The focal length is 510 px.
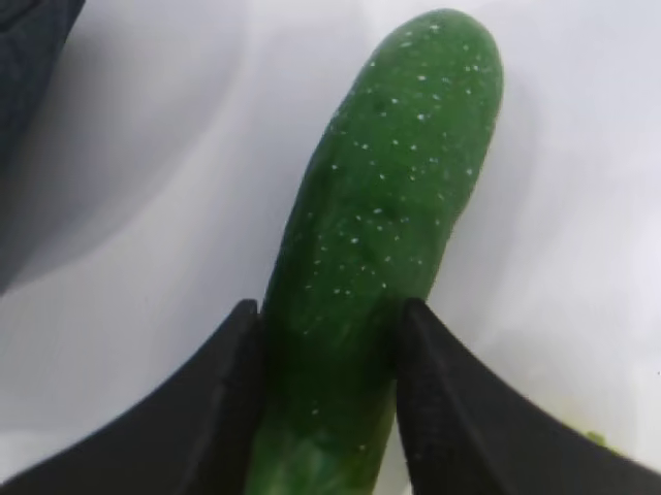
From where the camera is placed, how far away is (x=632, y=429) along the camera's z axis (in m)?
0.13

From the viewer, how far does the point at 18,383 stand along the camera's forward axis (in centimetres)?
18.7

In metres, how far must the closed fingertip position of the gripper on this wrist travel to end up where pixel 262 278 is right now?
0.05

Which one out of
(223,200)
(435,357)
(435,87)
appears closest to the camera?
(435,357)

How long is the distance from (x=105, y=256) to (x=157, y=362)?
0.147 ft

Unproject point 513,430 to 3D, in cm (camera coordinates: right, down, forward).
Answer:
(2.5, 2.7, 6.9)

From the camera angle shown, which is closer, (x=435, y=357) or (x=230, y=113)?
(x=435, y=357)

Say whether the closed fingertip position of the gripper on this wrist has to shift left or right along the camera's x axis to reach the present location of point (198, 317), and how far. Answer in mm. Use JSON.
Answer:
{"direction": "left", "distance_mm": 44}

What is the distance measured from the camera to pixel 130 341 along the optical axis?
17.7cm

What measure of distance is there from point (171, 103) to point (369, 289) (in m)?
0.12

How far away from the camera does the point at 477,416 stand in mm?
73

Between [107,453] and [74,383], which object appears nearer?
[107,453]

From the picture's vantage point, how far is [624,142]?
0.472 ft

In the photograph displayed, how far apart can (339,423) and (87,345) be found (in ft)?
0.38

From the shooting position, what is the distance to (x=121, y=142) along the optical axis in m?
0.19

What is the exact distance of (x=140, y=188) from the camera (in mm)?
188

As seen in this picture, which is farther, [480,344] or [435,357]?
[480,344]

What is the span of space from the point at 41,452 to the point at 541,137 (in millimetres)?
197

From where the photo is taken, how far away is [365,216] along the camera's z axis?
115 mm

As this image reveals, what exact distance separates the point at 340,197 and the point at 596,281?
0.251ft

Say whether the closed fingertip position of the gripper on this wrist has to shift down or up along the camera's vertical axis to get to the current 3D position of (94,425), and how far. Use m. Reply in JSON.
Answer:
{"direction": "down", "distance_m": 0.042}

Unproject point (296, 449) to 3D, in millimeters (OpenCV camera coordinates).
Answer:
(-8, 48, 110)

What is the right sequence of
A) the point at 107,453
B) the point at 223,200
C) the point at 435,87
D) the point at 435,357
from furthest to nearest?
the point at 223,200
the point at 435,87
the point at 435,357
the point at 107,453

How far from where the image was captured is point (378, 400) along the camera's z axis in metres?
0.11

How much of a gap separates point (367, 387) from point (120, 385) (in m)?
0.10

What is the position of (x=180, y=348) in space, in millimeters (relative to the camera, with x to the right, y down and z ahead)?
(-52, 40, 172)

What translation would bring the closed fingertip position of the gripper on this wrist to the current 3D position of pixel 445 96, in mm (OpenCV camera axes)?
(29, -58, 3)
